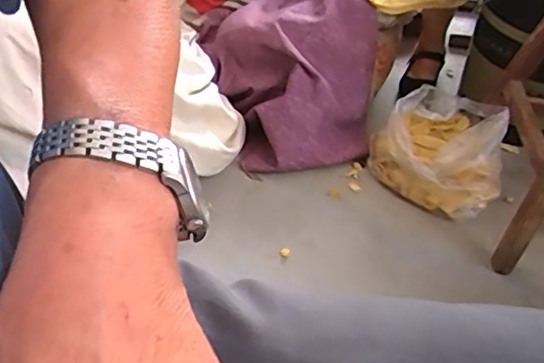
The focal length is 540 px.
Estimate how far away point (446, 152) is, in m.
0.985
